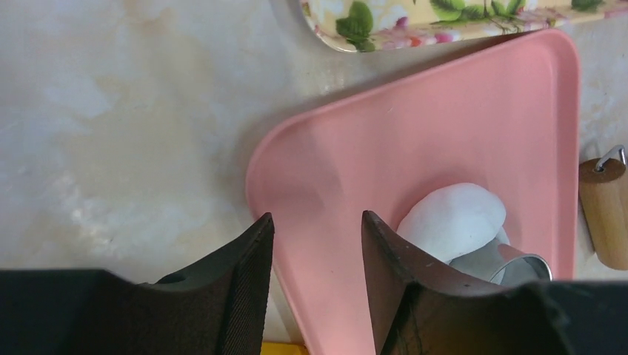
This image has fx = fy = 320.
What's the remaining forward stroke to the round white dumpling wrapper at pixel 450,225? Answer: 12 mm
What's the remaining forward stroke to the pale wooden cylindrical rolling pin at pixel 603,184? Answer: 61 mm
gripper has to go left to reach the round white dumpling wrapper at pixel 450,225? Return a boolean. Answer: false
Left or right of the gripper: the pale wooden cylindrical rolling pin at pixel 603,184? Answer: right
